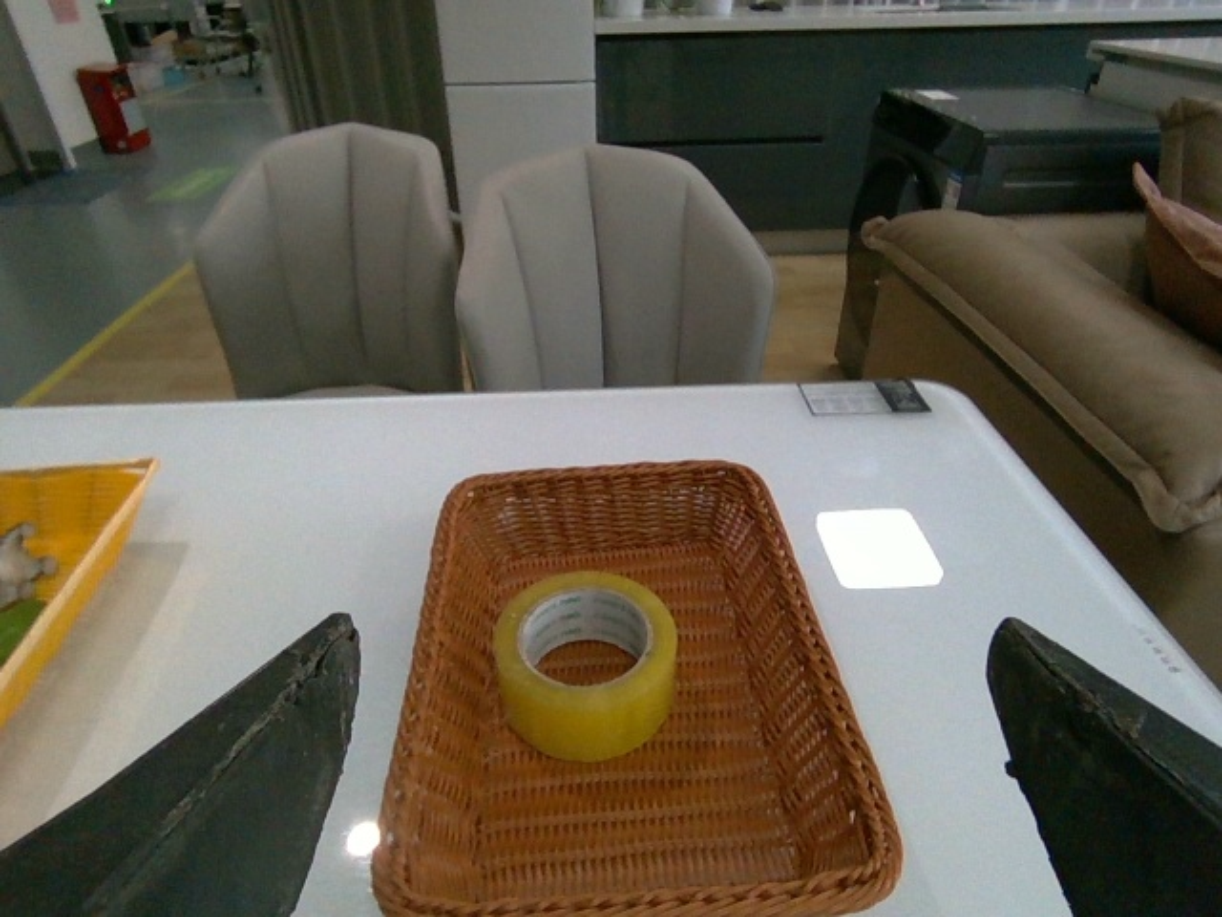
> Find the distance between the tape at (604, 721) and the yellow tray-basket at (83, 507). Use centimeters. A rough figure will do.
50
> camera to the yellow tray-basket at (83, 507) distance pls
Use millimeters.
636
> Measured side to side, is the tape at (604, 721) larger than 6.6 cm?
Yes
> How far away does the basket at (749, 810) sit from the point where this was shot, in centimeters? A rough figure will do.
43
